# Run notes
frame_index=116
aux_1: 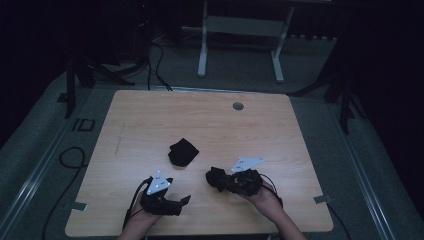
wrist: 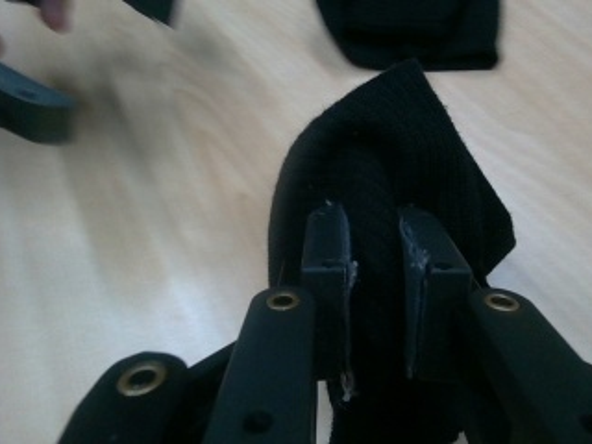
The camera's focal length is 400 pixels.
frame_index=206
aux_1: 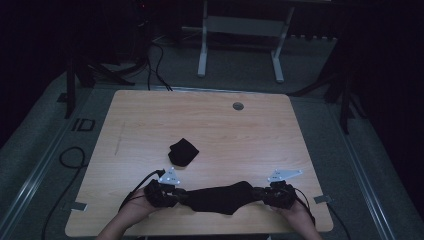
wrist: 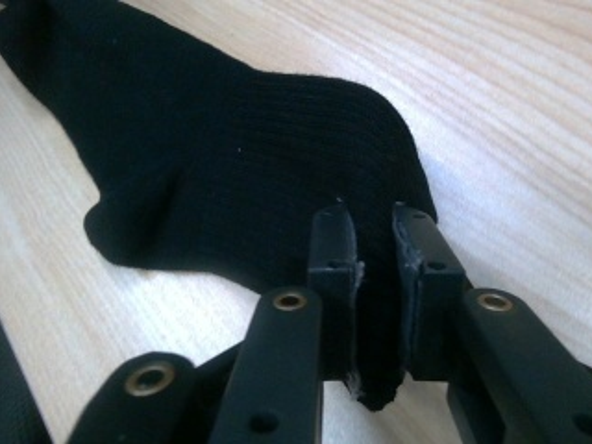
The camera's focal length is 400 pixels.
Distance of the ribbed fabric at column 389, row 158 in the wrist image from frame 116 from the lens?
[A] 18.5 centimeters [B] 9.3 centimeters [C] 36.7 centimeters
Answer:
B
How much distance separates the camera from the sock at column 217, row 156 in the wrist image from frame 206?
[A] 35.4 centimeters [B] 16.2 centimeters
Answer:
B
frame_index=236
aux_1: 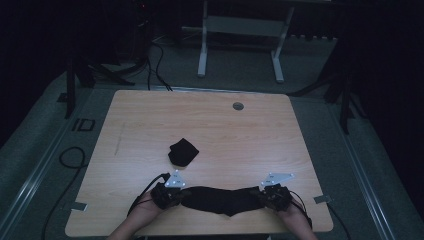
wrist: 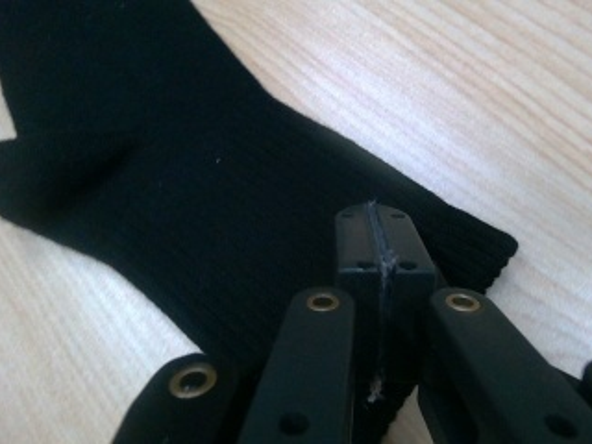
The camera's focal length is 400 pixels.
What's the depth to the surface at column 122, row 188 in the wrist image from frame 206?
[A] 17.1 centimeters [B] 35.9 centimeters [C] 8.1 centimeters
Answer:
A
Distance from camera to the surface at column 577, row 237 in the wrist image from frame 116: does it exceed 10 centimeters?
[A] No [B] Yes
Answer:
B
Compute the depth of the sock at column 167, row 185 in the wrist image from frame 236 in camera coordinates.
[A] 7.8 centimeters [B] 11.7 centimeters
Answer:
B
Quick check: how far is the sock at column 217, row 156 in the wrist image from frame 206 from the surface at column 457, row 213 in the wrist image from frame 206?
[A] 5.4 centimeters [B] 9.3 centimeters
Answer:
B
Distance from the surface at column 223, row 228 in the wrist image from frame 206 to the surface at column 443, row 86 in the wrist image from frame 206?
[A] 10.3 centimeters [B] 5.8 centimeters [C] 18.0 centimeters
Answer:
A
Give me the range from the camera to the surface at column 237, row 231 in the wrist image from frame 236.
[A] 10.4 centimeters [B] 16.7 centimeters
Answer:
A
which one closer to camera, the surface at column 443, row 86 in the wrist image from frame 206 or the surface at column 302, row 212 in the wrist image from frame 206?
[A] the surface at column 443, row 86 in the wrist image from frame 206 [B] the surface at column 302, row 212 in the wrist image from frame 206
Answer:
B
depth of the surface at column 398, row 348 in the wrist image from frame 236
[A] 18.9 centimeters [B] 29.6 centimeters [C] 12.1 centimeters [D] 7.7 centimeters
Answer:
D
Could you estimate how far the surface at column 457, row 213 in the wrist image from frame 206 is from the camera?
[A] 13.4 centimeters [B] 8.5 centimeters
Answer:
A
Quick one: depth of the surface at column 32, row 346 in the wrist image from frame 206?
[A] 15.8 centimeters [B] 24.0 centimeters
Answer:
A
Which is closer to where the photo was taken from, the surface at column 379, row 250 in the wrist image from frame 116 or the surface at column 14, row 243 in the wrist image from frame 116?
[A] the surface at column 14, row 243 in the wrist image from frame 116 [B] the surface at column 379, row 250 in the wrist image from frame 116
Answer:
B
